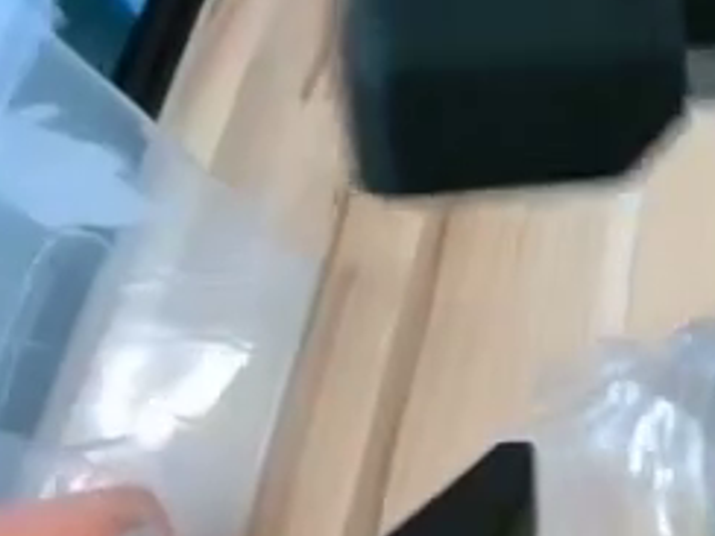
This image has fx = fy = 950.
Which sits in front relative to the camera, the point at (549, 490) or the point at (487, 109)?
The point at (487, 109).
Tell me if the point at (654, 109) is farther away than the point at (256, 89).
No.
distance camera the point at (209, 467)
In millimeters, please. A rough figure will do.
334 mm.
